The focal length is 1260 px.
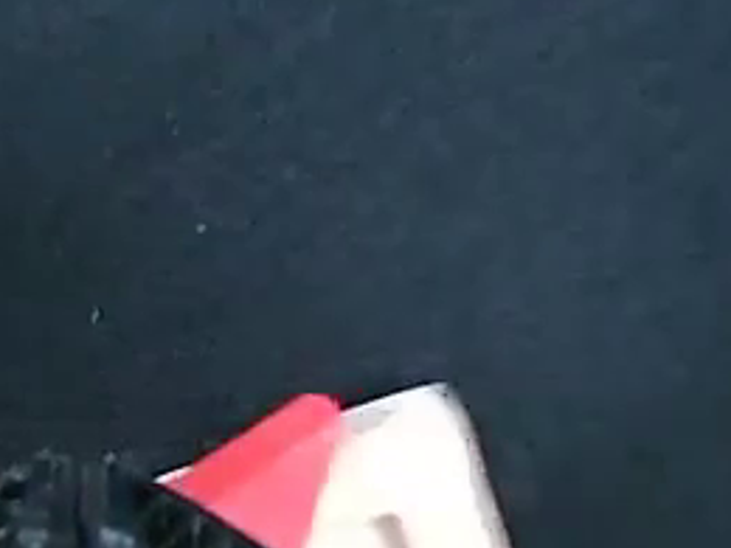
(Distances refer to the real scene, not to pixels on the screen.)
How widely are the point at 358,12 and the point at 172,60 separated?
2.0 cm

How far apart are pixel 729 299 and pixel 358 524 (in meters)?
0.05

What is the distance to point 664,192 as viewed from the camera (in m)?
0.15

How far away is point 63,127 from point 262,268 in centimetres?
2.7

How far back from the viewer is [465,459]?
0.15 metres

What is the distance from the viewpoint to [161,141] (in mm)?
136

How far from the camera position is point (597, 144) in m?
0.15

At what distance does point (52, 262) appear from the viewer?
0.14m

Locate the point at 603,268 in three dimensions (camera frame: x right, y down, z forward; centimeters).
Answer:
(2.7, 0.0, 14.9)

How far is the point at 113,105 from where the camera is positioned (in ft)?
0.44

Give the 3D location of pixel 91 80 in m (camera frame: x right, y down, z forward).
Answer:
(-0.029, -0.021, 0.134)

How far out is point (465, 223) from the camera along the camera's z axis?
5.69 inches

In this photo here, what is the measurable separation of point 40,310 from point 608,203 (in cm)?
6.5

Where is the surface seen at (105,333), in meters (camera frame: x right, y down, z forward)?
(-0.029, 0.007, 0.140)

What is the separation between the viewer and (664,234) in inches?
5.91

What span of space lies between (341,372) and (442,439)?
0.048 ft

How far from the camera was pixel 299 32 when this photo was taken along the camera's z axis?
0.448 feet
